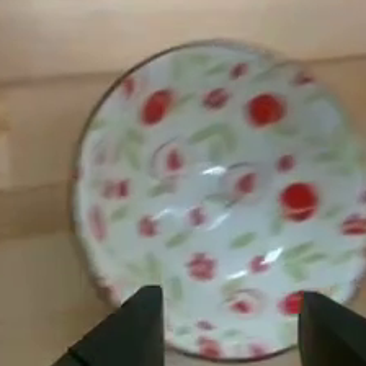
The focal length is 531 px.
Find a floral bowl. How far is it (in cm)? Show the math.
Position in the image: (228, 198)
Edge pixels: (104, 295), (340, 103)
Size in pixels = √((340 − 104)² + (295 − 103)²) = 304 px
True size ≈ 11.8 cm
Depth = focal length × true size / size in pixels = 531 × 11.8 / 304 = 20.6 cm
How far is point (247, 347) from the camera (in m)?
0.189
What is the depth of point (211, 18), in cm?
26.3
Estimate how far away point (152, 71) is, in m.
0.192
